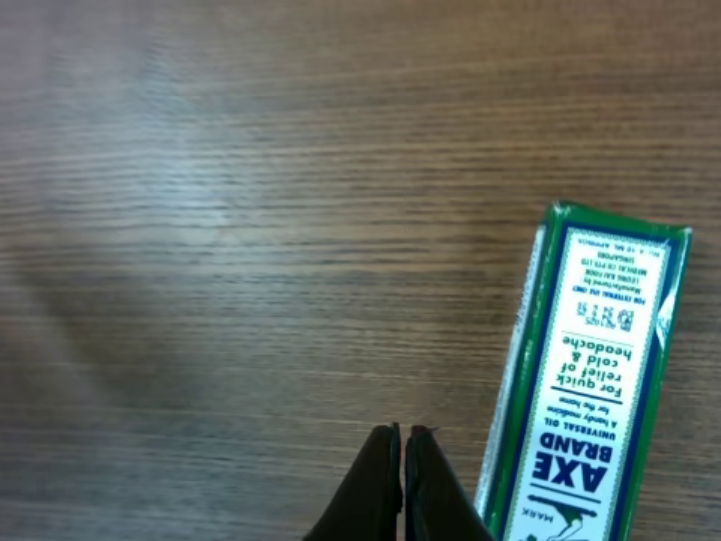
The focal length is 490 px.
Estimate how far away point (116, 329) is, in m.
0.164
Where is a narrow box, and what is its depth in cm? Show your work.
Position in the image: (567, 448)
Edges: (507, 365), (658, 397)
Apparent span = sqrt((658 - 507)**2 + (397 - 365)**2) = 154 px
Real span ~ 3.5 cm
Depth = focal length * real span / apparent span = 490 * 3.5 / 154 = 11.1 cm
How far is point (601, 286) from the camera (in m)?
0.115
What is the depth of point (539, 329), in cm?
11.8
